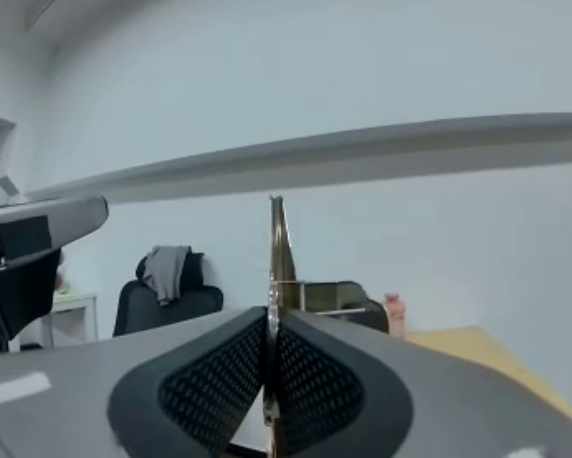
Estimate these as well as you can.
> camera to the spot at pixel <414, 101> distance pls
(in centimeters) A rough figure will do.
75 cm
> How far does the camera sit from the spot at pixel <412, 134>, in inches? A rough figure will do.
34 in
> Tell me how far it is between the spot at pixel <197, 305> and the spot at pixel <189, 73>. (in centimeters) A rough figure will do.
110 cm
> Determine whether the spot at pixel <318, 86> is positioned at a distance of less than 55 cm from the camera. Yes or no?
no
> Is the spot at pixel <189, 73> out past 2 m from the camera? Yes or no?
no
